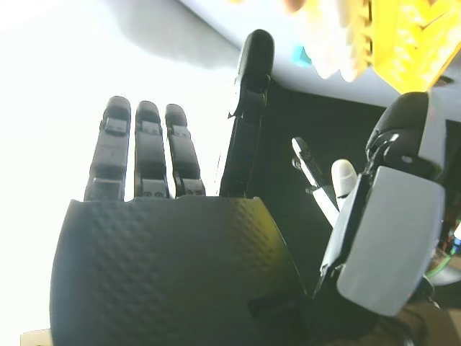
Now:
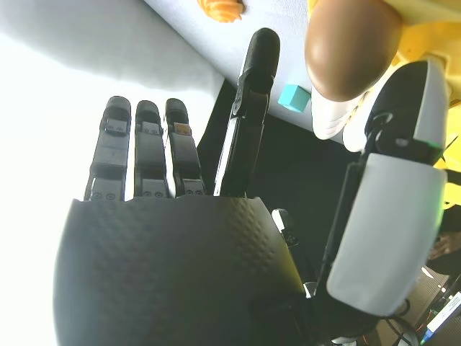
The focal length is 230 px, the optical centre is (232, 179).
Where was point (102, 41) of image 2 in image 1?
[167, 36]
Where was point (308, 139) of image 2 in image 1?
[328, 106]
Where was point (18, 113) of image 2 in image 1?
[124, 81]
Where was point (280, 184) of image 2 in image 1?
[307, 146]
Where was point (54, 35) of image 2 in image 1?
[142, 33]
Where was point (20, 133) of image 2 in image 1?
[124, 95]
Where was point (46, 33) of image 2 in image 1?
[138, 32]
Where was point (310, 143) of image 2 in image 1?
[330, 108]
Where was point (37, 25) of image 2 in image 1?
[134, 28]
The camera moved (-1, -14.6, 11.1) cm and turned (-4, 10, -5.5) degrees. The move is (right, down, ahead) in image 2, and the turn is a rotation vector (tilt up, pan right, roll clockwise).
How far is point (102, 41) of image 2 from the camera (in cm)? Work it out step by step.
Match in image 1: (167, 36)
Lens distortion: too large to triangulate
Depth ~ 25.7 cm
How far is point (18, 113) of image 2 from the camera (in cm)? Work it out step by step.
Match in image 1: (124, 81)
Lens distortion: too large to triangulate
Depth ~ 22.4 cm
